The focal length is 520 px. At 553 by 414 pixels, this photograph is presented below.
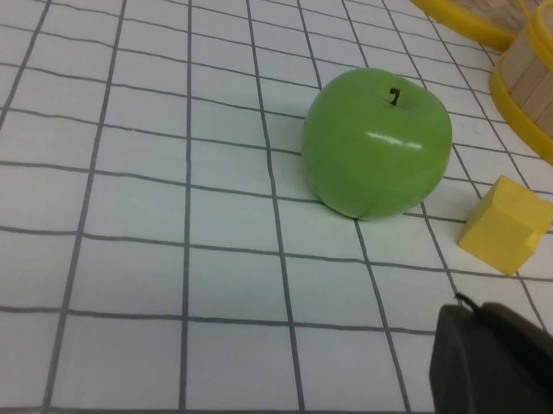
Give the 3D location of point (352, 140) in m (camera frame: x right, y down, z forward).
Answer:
(0.037, -0.032, 0.252)

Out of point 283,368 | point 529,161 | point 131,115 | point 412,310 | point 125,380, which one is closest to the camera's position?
point 125,380

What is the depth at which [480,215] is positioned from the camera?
0.957ft

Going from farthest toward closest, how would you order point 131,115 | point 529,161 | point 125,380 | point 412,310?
point 529,161, point 131,115, point 412,310, point 125,380

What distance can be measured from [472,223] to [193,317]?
17.1 centimetres

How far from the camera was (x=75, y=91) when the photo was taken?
0.293 metres

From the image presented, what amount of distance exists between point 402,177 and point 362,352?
0.087 metres

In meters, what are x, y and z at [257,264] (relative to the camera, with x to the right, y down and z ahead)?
(-0.009, 0.027, 0.248)

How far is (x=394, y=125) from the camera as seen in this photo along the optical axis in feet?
0.822

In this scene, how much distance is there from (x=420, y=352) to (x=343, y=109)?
4.75 inches

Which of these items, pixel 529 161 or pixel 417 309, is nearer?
pixel 417 309

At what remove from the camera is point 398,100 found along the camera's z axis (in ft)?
0.867

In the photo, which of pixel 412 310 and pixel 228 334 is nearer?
pixel 228 334

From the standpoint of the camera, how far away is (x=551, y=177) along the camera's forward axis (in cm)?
38.5

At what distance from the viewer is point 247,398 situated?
0.201 m

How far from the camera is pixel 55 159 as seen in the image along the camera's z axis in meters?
0.255

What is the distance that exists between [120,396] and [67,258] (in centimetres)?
6.5

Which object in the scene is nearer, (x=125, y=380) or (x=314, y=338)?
(x=125, y=380)

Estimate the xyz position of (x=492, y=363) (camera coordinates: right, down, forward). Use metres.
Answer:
(0.038, 0.028, 0.093)

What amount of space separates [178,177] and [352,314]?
4.42 inches

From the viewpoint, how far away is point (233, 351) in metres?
0.213

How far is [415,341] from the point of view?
245 millimetres

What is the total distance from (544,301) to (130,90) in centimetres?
26.5
